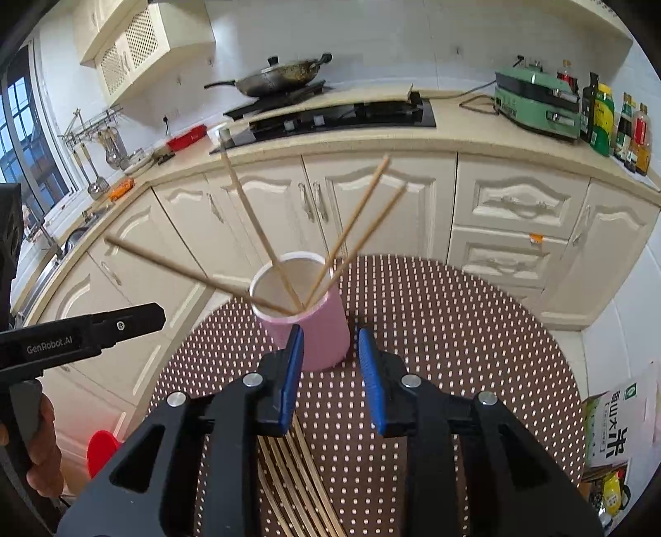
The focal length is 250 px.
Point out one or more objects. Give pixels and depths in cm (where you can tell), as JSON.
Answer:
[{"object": "hob", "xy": [330, 117], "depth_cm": 66.1}, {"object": "pan", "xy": [281, 78], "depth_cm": 64.8}, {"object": "green appliance", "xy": [537, 103]}, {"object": "pink cup", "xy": [318, 335], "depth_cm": 22.3}, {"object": "bag", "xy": [615, 438]}, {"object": "round brown dotted table", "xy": [454, 322], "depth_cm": 27.7}]

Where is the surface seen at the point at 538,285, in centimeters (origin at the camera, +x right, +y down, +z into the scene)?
(72.3, 5.5, 65.8)

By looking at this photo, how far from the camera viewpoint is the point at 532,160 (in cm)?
41.0

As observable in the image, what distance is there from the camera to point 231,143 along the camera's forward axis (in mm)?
811

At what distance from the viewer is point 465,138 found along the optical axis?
0.458 meters

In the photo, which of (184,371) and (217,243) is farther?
(217,243)

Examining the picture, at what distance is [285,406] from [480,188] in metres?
0.651

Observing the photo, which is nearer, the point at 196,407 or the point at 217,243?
the point at 196,407

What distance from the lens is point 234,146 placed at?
2.482 feet

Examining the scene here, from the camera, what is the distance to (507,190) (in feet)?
1.644

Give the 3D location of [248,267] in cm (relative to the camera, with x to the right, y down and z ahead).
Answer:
(-37.2, -0.9, 113.9)

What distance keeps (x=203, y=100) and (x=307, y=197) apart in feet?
3.553

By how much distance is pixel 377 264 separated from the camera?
14.61 inches

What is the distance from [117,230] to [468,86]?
1.572 meters

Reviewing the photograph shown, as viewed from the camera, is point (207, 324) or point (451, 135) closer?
point (207, 324)

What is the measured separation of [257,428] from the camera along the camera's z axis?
6.4 centimetres

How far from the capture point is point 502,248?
2.054ft

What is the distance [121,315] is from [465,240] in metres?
0.761
